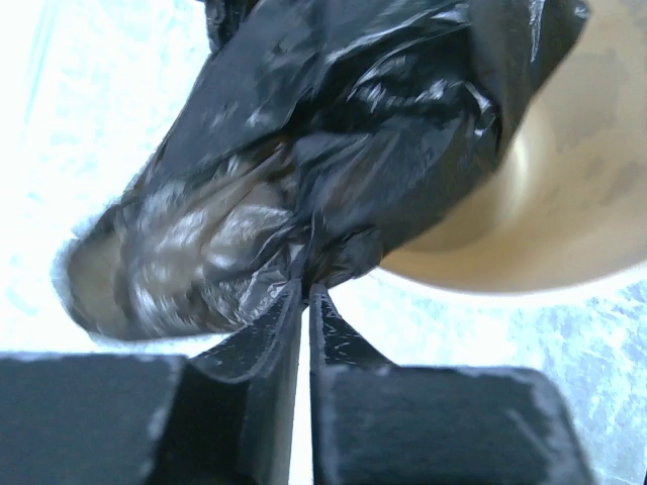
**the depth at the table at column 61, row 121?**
46.1 centimetres

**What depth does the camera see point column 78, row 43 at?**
46.2 centimetres

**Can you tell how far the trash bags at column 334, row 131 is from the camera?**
13.3 centimetres

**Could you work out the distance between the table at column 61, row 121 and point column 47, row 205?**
10.0 centimetres

